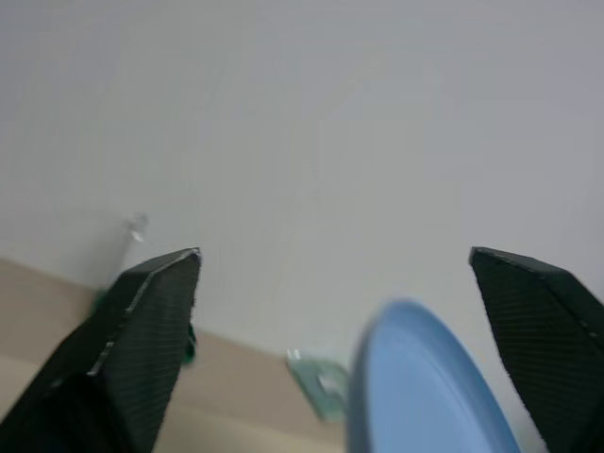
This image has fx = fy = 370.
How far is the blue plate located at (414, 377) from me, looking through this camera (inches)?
Approximately 9.5 inches.
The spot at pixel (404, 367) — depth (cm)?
Approximately 23.9 centimetres.
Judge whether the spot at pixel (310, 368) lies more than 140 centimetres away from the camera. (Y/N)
N.
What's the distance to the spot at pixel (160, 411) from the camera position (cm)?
Approximately 7.2 centimetres.
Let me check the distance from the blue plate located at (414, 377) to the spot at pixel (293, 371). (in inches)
Approximately 19.8 inches.
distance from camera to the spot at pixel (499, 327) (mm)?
Approximately 89 millimetres.
